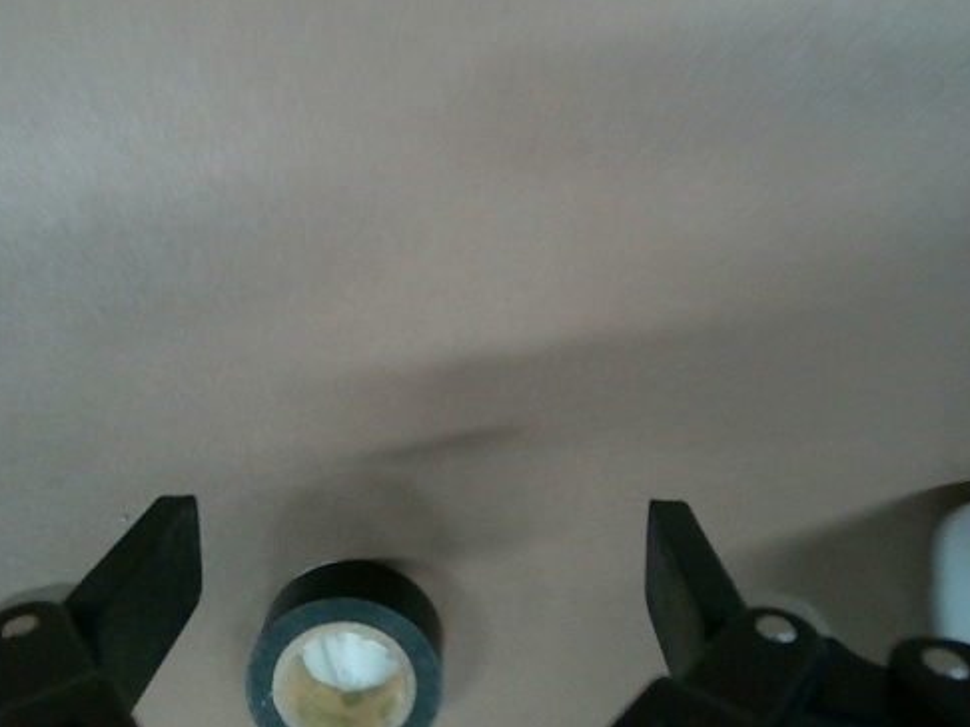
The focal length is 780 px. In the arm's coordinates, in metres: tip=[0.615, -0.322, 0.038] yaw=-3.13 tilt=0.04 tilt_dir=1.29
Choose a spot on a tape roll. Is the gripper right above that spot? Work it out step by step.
Tape roll: pixel (348, 658)
Spot straight below the gripper: (434, 472)
Offset right in the image ≈ -0.026 m
Offset up in the image ≈ -0.055 m
Image right, in the arm's axes = (cos(yaw), sin(yaw)) = (cos(-3.13), sin(-3.13)) = (-1.000, -0.012)
Image up, in the arm's axes = (-sin(yaw), cos(yaw)) = (0.012, -1.000)
Move = offset right * image right + offset up * image up = -0.026 * (-1.000, -0.012) + (-0.055) * (0.012, -1.000) = (0.025, 0.055) m
Goal = tip + move = (0.615, -0.322) + (0.025, 0.055) = (0.640, -0.267) m
Length of the move = sqrt(0.025^2 + 0.055^2) = 0.060 m
Lined up (within 0.02 m)? 0.060 >= 0.02, so no
